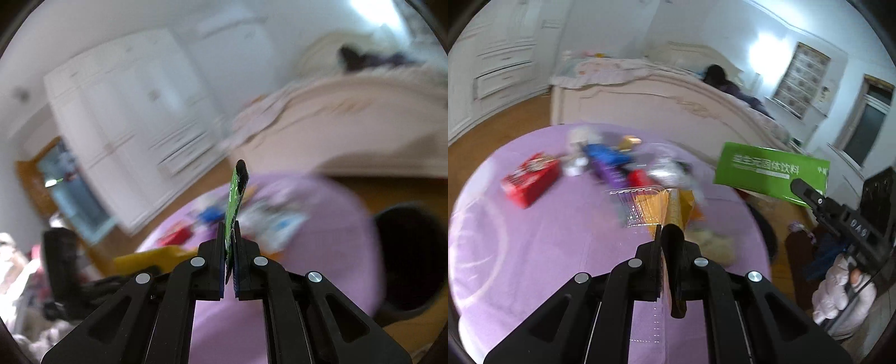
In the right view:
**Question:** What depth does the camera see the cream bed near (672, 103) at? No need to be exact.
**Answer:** About 0.94 m.

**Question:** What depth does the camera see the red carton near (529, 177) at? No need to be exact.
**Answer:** About 0.18 m.

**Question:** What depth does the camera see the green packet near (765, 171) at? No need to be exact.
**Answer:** About 0.16 m.

